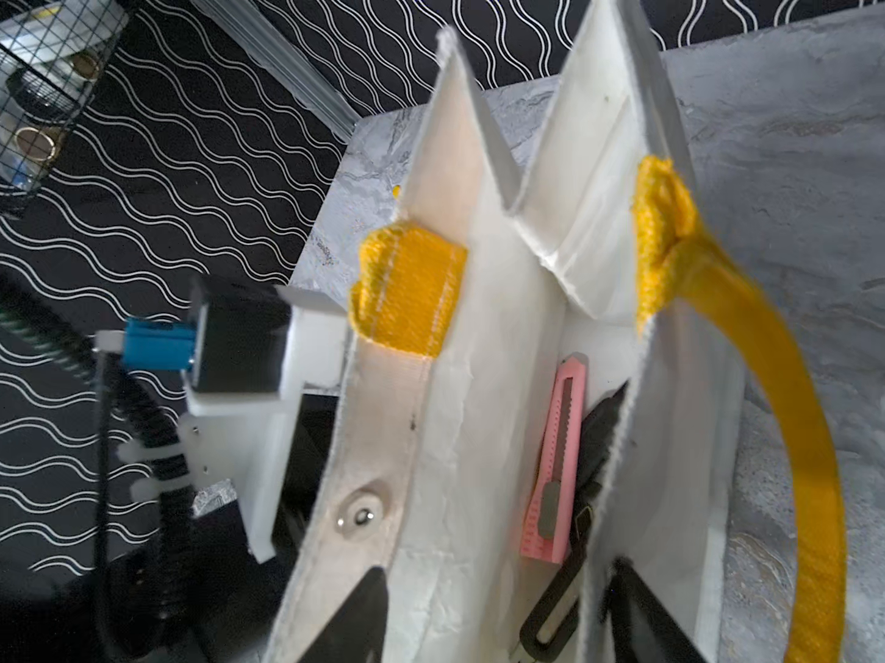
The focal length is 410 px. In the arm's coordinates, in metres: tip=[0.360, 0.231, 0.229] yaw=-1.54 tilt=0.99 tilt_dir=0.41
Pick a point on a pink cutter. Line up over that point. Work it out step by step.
Pink cutter: at (559, 469)
Where the gripper would land: (666, 571)
Error right in the image ≈ -0.053 m
Error up in the image ≈ 0.058 m
Image right, in the arm's axes = (cos(yaw), sin(yaw)) = (cos(-1.54), sin(-1.54)) = (0.031, -1.000)
Image up, in the arm's axes = (-sin(yaw), cos(yaw)) = (1.000, 0.031)
Move = error right · image right + error up · image up = -0.053 · (0.031, -1.000) + 0.058 · (1.000, 0.031) = (0.056, 0.055) m
New position = tip + move = (0.360, 0.231) + (0.056, 0.055) = (0.416, 0.286) m
Distance to move = √(0.056² + 0.055²) = 0.078 m
Lined up to begin with (within 0.02 m)? 0.078 ≥ 0.02, so no
